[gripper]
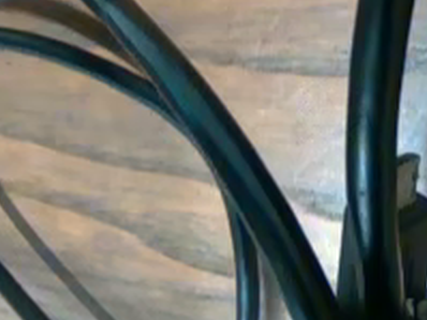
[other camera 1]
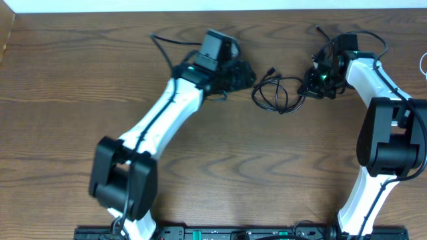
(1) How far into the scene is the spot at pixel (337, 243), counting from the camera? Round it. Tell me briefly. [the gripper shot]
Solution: The spot at pixel (337, 243) sits 5 in from the camera.
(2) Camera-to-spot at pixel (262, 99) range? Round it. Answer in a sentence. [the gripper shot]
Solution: The spot at pixel (262, 99) has a depth from the camera of 5 in.
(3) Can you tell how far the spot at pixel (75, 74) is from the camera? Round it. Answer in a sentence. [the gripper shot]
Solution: The z-distance from the camera to the spot at pixel (75, 74) is 6 in.
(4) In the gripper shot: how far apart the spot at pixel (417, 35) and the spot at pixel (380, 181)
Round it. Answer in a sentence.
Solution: The actual distance between the spot at pixel (417, 35) and the spot at pixel (380, 181) is close to 1 in.
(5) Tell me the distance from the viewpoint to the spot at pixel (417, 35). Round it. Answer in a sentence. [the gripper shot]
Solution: Looking through the camera, the spot at pixel (417, 35) is about 4 in away.
